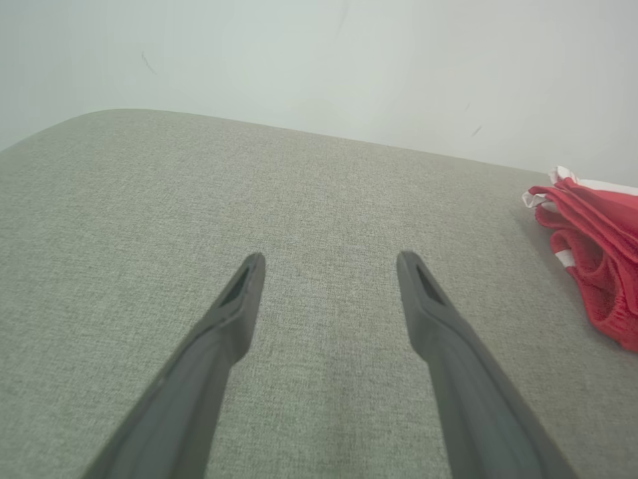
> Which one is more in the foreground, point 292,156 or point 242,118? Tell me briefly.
Point 292,156 is nearer the lens.
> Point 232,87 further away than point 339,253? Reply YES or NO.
YES.
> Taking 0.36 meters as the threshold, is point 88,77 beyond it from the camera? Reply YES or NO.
YES.
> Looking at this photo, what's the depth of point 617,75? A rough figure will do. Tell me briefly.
Estimated at 0.51 meters.
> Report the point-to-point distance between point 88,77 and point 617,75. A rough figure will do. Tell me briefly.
Around 0.91 meters, point to point.
